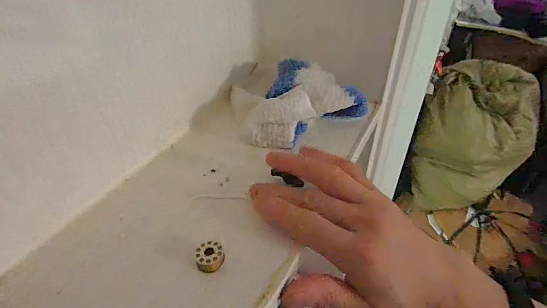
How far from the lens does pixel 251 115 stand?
329mm

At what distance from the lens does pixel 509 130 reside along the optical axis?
148.7 cm

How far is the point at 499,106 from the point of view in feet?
4.855

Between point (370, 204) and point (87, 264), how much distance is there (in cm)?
21.0

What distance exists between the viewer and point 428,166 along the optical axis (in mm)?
1757

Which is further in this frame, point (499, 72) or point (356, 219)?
point (499, 72)

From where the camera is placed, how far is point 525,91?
1480 millimetres

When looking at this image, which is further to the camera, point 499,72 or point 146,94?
point 499,72

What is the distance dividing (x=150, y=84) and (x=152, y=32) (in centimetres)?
4.8

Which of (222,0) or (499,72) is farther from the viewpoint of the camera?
(499,72)

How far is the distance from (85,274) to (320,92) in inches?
10.18

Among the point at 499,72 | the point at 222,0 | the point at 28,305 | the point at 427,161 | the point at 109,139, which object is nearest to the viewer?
the point at 28,305

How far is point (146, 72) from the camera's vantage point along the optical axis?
1.037 feet

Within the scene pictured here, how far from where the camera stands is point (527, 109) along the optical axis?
1523 mm

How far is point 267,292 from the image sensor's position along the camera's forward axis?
21.6 centimetres

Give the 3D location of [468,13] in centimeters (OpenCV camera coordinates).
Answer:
(122.8, -88.5, 208.4)

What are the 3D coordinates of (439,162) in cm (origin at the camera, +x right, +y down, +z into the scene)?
(85.6, 4.2, 170.4)

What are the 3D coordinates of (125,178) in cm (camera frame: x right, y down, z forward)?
(-13.5, 2.2, 30.2)

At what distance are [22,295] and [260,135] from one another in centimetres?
21.8

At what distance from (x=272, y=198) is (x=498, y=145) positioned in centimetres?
161.2

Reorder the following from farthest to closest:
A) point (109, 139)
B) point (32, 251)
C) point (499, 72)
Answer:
point (499, 72) → point (109, 139) → point (32, 251)

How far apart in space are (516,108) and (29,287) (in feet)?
5.797

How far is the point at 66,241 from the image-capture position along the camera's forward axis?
253 millimetres
